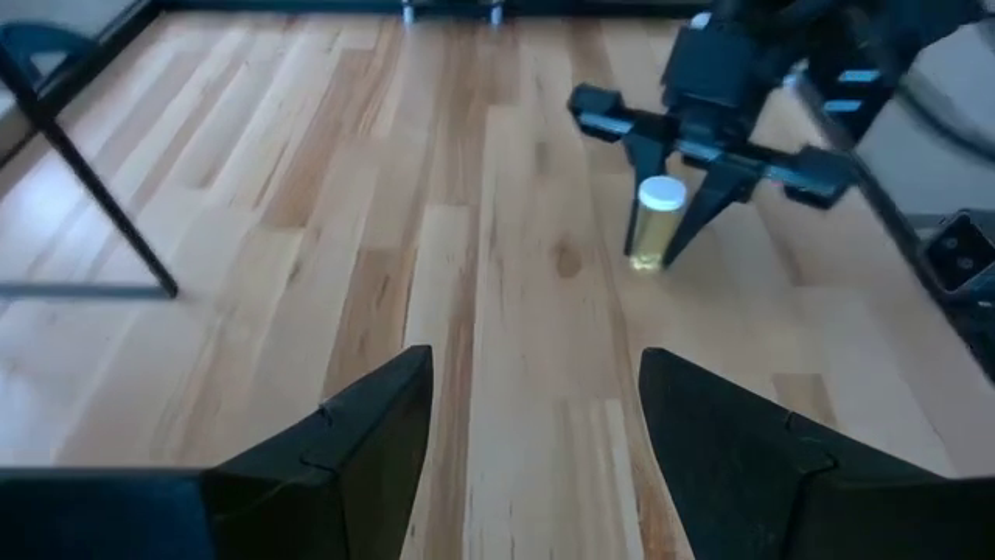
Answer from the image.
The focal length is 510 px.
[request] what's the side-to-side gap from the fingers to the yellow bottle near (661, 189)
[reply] 9.1 cm right
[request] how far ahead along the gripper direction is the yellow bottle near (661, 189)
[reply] 22.4 cm
